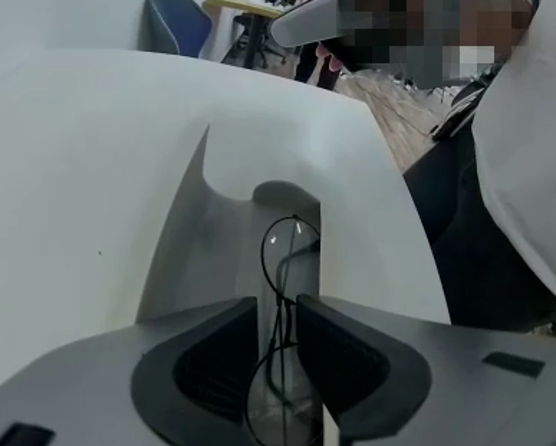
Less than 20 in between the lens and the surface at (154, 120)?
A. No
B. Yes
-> B
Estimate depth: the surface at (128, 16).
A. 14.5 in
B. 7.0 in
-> A
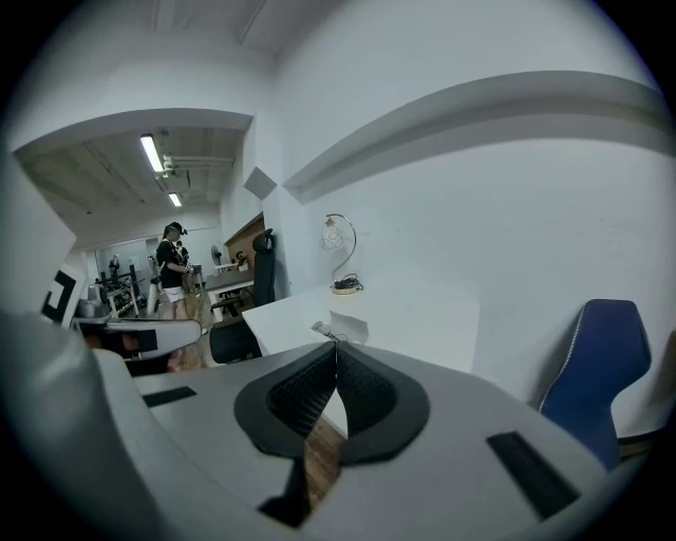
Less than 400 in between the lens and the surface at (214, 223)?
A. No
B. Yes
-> B
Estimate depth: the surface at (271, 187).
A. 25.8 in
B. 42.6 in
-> B
